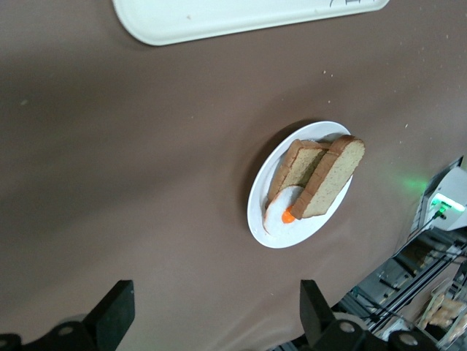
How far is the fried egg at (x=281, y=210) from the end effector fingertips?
27.9 cm
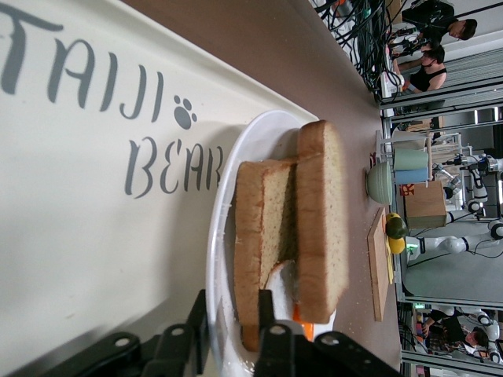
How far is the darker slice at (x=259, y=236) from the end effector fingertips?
4.2 cm
